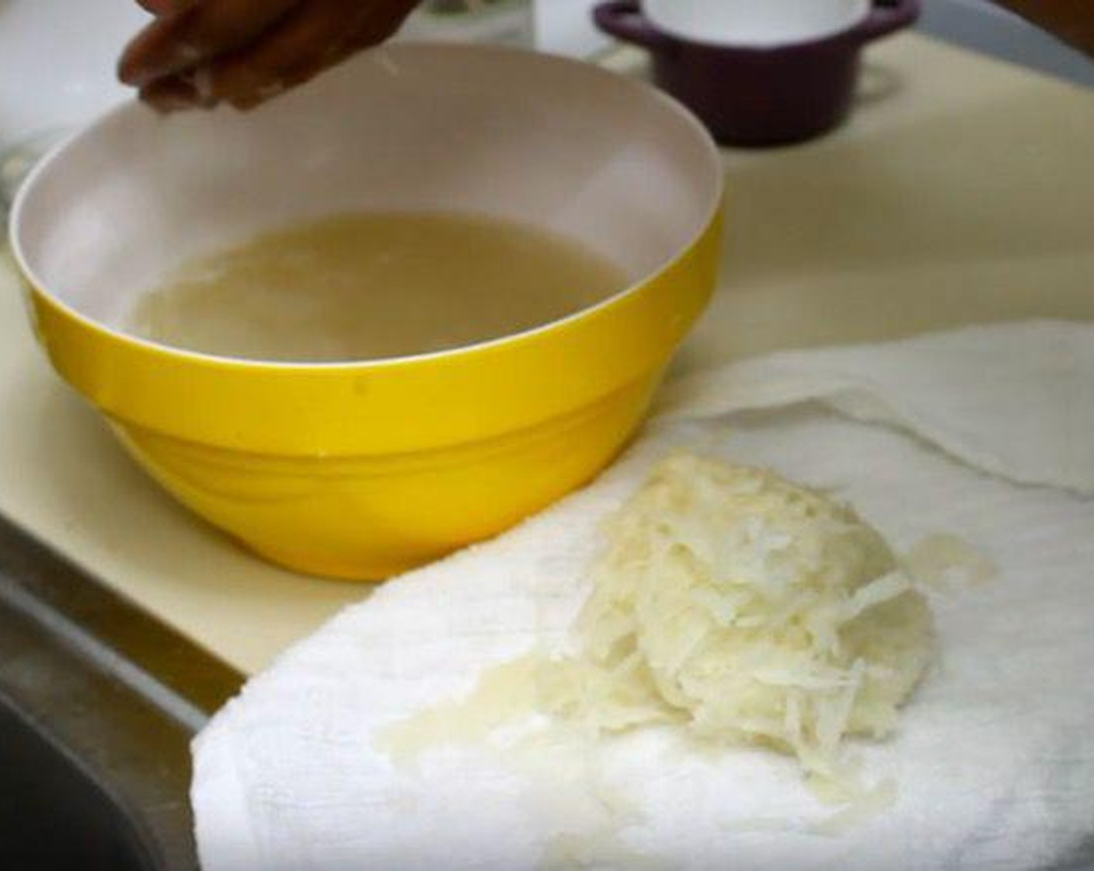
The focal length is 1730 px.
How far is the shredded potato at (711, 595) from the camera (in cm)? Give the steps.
Edge pixels: (595, 558), (921, 677)
Actual span ≈ 10.2 cm
Apparent span = √((921 - 595)² + (677 - 558)²) = 347 px
Depth = focal length · actual span / apparent span = 1730 · 10.2 / 347 = 50.9 cm
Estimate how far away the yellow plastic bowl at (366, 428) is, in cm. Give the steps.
Edge pixels: (8, 233), (723, 233)
Actual span ≈ 25.0 cm
Apparent span = 723 - 8 = 715 px
Depth = focal length · actual span / apparent span = 1730 · 25.0 / 715 = 60.5 cm
